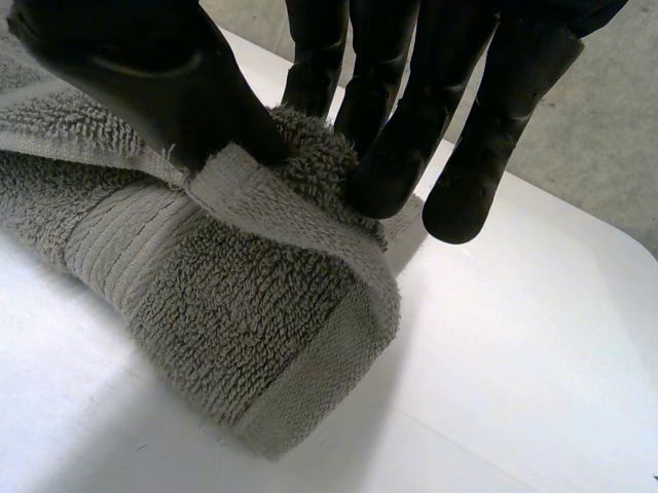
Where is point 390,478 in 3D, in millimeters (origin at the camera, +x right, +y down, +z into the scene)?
(24, 88, 151)

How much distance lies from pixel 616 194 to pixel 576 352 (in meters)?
0.45

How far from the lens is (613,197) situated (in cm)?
59.5

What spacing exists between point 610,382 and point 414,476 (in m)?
0.17

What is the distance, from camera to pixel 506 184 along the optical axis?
1.828ft

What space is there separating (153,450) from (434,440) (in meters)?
0.11

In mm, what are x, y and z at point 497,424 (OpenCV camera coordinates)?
(81, 86, 190)

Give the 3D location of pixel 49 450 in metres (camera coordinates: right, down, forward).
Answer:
(-0.080, 0.061, 0.117)

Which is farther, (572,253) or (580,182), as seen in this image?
(580,182)

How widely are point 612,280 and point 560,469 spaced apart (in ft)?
0.93

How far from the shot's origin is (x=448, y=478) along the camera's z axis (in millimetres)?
160

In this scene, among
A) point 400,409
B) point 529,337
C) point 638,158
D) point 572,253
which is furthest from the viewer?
point 638,158

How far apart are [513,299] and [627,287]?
0.665 feet

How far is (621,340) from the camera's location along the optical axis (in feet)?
0.97

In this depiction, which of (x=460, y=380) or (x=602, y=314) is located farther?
(x=602, y=314)

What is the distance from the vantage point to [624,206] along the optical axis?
0.59m

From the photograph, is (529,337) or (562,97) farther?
(562,97)

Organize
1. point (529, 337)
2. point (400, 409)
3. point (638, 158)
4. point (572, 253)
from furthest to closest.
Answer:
point (638, 158) > point (572, 253) > point (529, 337) > point (400, 409)

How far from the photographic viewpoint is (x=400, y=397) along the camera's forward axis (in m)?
0.18

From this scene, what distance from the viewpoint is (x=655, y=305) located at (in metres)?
0.39

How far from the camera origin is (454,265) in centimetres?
29.4

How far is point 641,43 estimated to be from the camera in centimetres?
51.2

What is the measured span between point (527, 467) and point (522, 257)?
0.21 meters
